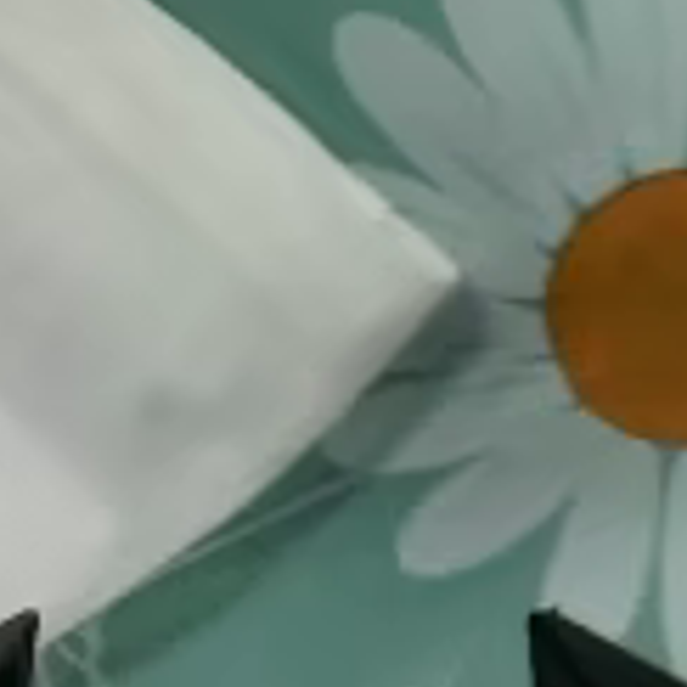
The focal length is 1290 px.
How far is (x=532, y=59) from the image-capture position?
18.2 cm

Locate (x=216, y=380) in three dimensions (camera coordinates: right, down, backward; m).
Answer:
(-0.022, 0.006, -0.224)

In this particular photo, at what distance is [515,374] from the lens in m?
0.20

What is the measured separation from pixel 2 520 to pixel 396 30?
0.13 metres

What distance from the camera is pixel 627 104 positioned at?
17.9cm

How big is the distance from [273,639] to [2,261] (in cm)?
8.7

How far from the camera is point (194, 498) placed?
23.6 centimetres

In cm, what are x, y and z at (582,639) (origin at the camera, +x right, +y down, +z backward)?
(3.4, 4.2, -18.2)

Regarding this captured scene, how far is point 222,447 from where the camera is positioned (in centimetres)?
22.9

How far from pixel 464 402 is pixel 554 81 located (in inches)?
2.06

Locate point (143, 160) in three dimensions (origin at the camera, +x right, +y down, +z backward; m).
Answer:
(-0.033, -0.030, -0.214)

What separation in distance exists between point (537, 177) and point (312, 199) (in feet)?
0.12

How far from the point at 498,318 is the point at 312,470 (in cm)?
4.6

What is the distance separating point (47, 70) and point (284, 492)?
0.08 meters

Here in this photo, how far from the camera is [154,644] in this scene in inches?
10.02

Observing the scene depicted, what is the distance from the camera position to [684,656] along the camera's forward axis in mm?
206

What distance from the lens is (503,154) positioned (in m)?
0.19

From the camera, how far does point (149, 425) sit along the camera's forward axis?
0.770ft
